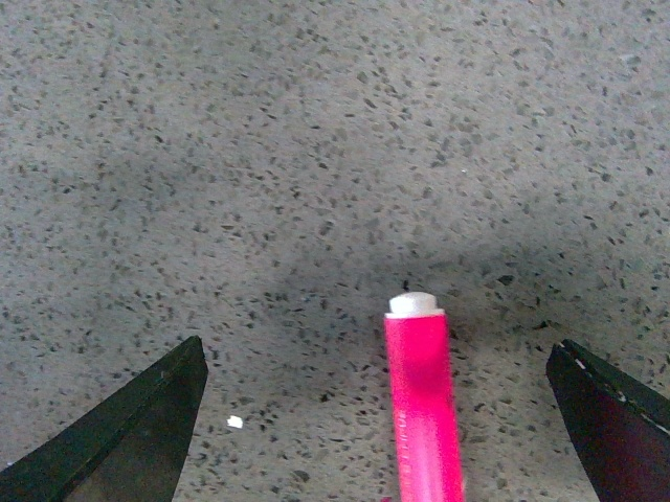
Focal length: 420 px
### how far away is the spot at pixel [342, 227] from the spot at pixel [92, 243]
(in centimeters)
7.9

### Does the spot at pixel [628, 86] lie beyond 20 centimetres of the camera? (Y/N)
N

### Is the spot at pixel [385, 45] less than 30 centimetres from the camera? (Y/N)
Y

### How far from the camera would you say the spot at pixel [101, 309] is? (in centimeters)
12.6

